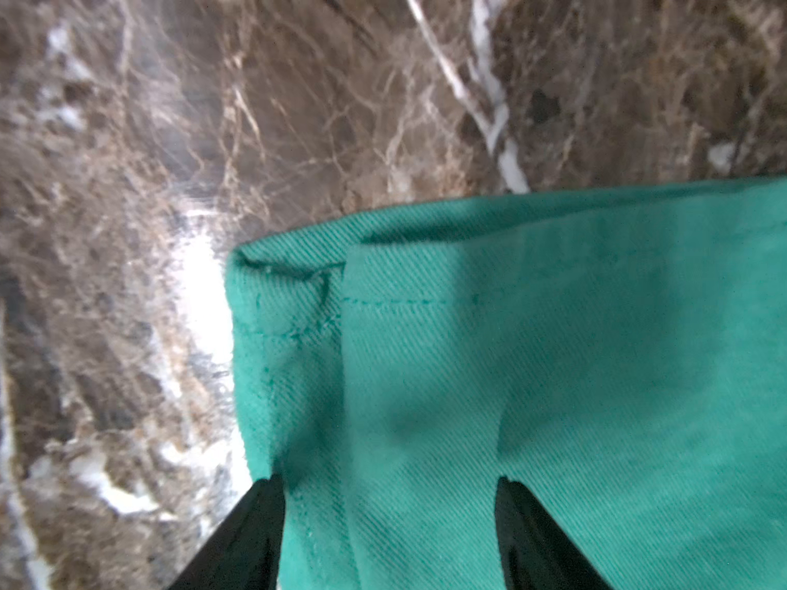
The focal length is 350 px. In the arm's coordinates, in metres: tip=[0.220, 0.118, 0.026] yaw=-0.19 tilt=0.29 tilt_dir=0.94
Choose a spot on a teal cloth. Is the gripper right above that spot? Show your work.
Teal cloth: pixel (607, 375)
Where the gripper would land: (393, 466)
Error right in the image ≈ 0.065 m
Error up in the image ≈ 0.027 m
Image right, in the arm's axes = (cos(yaw), sin(yaw)) = (cos(-0.19), sin(-0.19)) = (0.982, -0.189)
Image up, in the arm's axes = (-sin(yaw), cos(yaw)) = (0.189, 0.982)
Move = error right × image right + error up × image up = 0.065 × (0.982, -0.189) + 0.027 × (0.189, 0.982) = (0.069, 0.014) m
Target = tip + move = (0.220, 0.118) + (0.069, 0.014) = (0.289, 0.132) m
Distance to move = √(0.069² + 0.014²) = 0.070 m
Lined up (within 0.02 m)? 0.070 ≥ 0.02, so no
